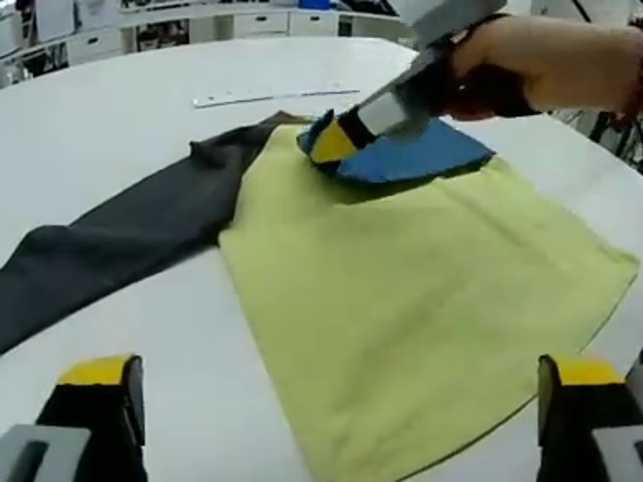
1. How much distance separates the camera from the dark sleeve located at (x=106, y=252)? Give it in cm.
23.3cm
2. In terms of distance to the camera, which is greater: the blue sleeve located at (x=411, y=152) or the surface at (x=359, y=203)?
the blue sleeve located at (x=411, y=152)
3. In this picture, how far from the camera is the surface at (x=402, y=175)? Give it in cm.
33.1cm
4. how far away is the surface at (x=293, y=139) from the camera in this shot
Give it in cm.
38.0cm
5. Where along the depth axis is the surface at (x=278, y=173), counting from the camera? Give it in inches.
13.2in
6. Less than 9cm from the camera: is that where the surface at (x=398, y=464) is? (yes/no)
no
